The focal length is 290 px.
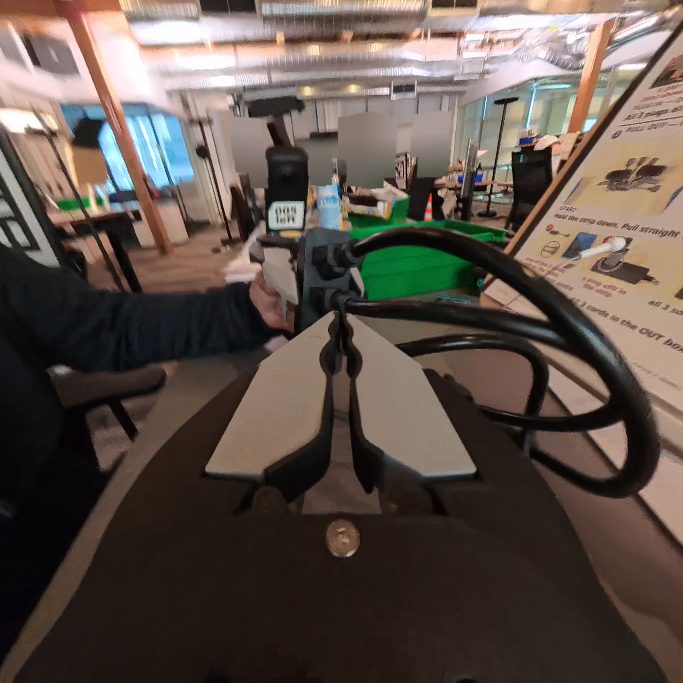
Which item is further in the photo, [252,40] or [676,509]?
[252,40]

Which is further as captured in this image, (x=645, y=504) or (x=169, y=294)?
(x=169, y=294)

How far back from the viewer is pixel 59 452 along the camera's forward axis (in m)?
0.319

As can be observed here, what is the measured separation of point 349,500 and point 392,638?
198mm

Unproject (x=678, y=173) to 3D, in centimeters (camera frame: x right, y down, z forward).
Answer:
(22.9, -11.4, 19.5)

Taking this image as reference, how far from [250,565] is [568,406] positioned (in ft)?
1.101

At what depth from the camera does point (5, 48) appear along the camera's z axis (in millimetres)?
3599

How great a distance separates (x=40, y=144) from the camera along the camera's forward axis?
3574mm

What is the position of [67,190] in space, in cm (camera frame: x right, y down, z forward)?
(-403.0, -222.3, 420.8)

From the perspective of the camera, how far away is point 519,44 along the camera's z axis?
4.666 meters

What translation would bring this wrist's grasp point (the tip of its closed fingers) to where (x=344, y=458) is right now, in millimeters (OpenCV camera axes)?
(3, 118, 101)

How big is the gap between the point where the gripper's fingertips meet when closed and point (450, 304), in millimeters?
59

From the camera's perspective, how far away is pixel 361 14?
343.4 centimetres

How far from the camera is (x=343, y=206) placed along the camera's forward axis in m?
1.119

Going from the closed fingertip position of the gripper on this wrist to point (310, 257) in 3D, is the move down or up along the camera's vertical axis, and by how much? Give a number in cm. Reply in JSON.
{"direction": "up", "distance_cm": 4.9}

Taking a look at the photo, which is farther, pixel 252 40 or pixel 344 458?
pixel 252 40

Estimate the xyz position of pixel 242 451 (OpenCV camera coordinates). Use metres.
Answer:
(-0.024, 0.026, 0.068)

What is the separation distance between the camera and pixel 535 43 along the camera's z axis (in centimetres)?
456.5

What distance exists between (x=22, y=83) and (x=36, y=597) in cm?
646.0

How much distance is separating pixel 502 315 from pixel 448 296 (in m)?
0.484

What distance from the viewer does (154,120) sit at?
495.2 centimetres

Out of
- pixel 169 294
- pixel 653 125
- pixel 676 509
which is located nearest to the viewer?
pixel 676 509

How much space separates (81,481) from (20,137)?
85.57 inches

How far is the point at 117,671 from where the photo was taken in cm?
3.7

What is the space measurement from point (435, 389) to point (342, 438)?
20.2 cm

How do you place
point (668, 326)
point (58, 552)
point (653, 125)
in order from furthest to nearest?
point (58, 552) → point (653, 125) → point (668, 326)

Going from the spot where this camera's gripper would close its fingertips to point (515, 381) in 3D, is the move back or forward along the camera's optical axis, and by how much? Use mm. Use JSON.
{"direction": "forward", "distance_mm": 173}
